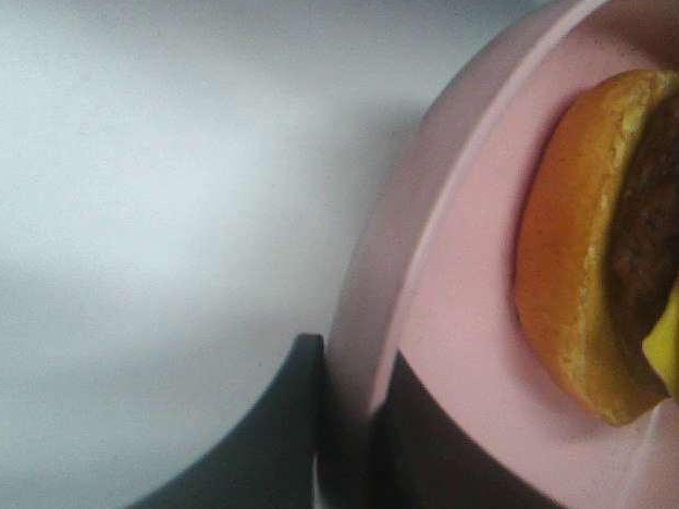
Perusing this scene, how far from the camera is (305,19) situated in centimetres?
19.6

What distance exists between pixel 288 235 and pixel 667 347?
0.126m

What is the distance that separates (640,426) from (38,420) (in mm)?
191

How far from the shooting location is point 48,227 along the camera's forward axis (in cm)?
15.8

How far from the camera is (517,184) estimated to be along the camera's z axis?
0.150 metres

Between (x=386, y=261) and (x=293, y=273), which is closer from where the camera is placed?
(x=386, y=261)

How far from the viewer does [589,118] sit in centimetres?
14.5

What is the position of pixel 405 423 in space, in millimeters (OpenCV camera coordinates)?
(10, 26, 84)

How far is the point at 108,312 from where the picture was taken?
0.562 ft

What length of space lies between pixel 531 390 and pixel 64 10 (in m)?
0.172

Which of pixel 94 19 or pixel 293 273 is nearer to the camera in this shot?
pixel 94 19

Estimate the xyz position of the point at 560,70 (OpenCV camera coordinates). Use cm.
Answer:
(5.8, -4.8, 14.1)

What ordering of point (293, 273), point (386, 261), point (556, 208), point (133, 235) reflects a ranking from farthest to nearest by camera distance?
point (293, 273) → point (133, 235) → point (556, 208) → point (386, 261)

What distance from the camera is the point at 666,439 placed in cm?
18.8

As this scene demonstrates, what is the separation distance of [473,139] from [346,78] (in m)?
0.135

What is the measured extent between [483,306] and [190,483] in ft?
0.335

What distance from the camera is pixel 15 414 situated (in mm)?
161

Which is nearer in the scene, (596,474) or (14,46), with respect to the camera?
(14,46)

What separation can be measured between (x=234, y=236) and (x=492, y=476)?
0.139 metres

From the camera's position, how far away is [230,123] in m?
0.185

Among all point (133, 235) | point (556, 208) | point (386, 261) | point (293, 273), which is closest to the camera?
point (386, 261)

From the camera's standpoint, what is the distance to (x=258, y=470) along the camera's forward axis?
6.9 centimetres

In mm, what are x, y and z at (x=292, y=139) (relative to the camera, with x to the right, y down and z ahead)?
(-18, -43, 200)
